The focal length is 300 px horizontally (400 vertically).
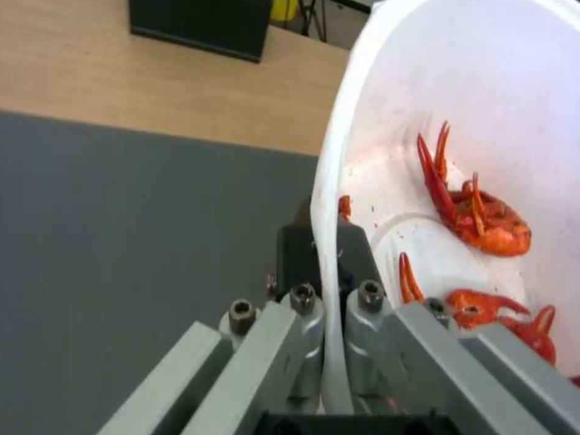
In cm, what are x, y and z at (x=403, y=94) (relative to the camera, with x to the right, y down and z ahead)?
(7.6, -6.2, 20.1)

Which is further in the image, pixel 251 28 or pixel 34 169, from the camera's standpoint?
pixel 251 28

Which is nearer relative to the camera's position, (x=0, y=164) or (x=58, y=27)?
(x=0, y=164)

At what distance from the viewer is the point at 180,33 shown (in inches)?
17.96

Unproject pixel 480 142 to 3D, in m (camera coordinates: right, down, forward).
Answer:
(0.145, -0.043, 0.226)

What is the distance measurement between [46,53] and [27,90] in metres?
0.06

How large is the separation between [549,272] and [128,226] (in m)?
0.37

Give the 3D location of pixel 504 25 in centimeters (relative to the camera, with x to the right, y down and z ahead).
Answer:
(13.4, -9.0, 18.6)

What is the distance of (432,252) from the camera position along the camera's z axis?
0.22 meters

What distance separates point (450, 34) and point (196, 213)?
273 mm

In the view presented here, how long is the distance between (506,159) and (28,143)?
0.45 metres

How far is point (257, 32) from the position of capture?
48.0 cm

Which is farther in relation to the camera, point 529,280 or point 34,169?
point 34,169

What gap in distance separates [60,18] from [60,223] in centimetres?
27.1

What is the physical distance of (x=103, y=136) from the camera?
34.8cm

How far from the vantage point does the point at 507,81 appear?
203 millimetres

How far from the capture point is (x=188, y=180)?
361mm

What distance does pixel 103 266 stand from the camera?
0.924 feet

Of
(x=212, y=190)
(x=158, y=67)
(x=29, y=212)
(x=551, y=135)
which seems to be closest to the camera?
(x=551, y=135)

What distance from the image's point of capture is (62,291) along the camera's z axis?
261 mm

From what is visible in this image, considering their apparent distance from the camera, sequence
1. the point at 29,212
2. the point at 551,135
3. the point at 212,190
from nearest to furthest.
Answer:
the point at 551,135, the point at 29,212, the point at 212,190

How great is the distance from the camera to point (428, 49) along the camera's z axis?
187mm

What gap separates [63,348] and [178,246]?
11.7 cm
